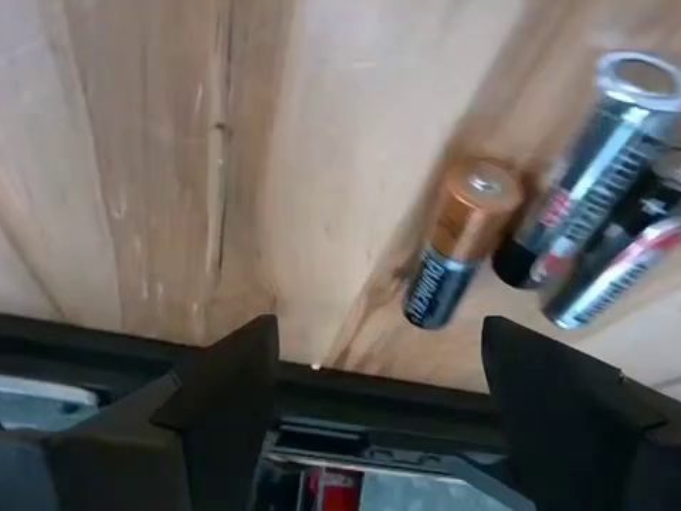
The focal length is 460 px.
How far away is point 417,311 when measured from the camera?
4.73 inches

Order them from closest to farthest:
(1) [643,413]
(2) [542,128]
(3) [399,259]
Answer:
(1) [643,413] < (2) [542,128] < (3) [399,259]

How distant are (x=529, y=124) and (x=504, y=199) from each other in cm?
1.5

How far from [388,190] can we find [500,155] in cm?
2.4

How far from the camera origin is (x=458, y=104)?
0.080 meters

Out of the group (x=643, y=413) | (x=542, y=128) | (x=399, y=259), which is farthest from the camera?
(x=399, y=259)

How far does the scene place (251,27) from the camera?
0.234 ft

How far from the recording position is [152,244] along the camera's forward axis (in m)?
0.123

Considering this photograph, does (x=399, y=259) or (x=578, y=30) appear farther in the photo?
(x=399, y=259)

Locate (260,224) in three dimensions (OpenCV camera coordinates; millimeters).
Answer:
(-20, -7, 113)

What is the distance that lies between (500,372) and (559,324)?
2.8cm

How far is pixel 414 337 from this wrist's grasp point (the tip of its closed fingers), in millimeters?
52

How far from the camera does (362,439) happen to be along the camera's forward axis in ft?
0.608

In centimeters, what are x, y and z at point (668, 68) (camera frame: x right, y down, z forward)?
(5.1, -2.9, 7.1)

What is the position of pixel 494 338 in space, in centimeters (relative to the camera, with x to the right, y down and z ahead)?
(3.4, 1.8, 9.9)

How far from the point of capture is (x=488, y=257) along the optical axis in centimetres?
11.5

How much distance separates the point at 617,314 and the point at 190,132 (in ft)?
0.420

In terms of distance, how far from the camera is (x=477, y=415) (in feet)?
0.636

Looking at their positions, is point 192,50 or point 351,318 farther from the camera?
point 351,318

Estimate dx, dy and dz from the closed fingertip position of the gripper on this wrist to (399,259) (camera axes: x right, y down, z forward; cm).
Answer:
(0.4, -1.9, 1.1)

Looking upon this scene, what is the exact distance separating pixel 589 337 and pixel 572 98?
99 mm

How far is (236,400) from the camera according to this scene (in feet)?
0.245

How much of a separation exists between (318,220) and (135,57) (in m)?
0.050

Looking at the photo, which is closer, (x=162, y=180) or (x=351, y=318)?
(x=162, y=180)

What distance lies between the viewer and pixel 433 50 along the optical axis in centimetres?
7.2

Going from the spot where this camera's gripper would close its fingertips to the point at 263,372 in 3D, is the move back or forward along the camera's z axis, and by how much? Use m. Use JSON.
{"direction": "back", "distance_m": 0.019}

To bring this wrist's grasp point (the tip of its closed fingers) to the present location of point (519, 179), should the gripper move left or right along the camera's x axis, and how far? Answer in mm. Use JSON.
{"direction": "right", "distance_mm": 25}
